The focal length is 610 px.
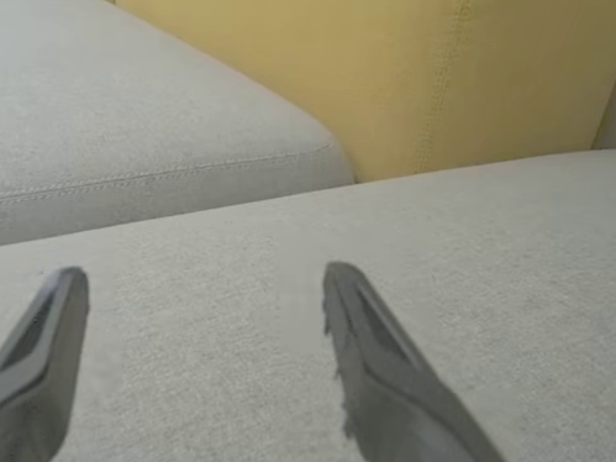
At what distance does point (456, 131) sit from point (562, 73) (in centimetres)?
14.0

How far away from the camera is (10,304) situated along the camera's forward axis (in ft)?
0.971

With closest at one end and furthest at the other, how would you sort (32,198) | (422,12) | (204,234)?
(204,234) → (32,198) → (422,12)

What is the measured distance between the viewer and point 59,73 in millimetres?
689

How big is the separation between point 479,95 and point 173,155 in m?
0.330

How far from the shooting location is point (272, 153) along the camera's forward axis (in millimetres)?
640

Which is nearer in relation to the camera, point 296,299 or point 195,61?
point 296,299

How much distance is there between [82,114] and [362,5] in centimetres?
34.2

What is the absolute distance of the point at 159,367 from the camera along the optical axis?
0.264 metres

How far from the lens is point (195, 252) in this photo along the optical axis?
0.364 metres

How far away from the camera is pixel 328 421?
0.250 m

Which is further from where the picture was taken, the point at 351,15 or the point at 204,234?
the point at 351,15

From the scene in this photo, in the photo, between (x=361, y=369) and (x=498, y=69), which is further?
(x=498, y=69)

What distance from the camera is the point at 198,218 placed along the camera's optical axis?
16.51 inches

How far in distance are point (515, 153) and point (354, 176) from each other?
0.181m

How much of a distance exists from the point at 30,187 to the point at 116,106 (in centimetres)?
15.8

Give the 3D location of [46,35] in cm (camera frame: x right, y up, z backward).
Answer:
(-39.9, 30.3, -87.3)

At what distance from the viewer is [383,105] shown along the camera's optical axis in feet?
2.333

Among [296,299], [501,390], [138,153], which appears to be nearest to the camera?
[501,390]

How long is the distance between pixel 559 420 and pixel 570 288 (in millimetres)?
113

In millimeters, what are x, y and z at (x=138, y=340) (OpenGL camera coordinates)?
(-80, -52, -279)

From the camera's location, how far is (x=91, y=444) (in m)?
0.221

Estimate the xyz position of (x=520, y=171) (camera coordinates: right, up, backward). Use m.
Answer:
(0.185, 0.053, -0.573)
